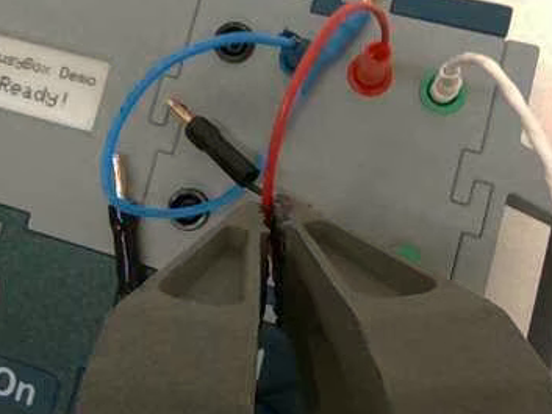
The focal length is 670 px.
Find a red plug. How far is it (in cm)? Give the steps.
Pixel: (368, 69)
Endpoints: (369, 44), (369, 96)
Size in the image = 96 - 44 = 52 px
Actual size ≈ 1.7 cm
Distance from the camera = focal length * actual size / size in the image = 670 * 1.7 / 52 = 21.9 cm
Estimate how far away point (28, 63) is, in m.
0.233
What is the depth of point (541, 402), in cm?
7.0
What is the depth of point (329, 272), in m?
0.094
